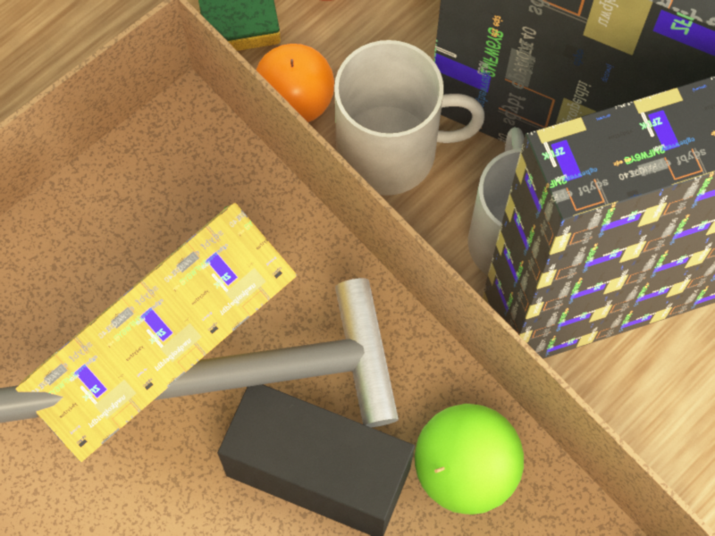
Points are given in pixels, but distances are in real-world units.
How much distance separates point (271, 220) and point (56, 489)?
0.924ft

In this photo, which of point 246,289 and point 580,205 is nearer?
point 580,205

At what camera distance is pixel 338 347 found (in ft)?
3.386

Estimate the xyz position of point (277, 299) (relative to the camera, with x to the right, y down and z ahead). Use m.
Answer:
(-0.066, 0.026, 1.142)

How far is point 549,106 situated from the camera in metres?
1.107

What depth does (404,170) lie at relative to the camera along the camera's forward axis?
1.136 m

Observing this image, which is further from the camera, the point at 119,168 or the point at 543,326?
the point at 119,168

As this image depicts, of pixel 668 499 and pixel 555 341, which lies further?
pixel 555 341

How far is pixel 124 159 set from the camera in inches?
46.71

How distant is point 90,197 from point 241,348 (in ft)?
0.618

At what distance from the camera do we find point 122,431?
110.2 cm

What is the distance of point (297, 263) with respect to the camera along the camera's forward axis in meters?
1.153

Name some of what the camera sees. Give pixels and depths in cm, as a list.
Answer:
- hammer [276,366]: 101.5 cm
- box [315,459]: 101.0 cm

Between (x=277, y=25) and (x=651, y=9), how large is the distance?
0.387 metres

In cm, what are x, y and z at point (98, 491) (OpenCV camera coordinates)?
(-20.3, 17.6, 108.4)

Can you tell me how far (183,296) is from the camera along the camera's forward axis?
98.5 cm

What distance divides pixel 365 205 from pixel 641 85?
229 millimetres

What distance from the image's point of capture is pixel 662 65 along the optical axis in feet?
3.224
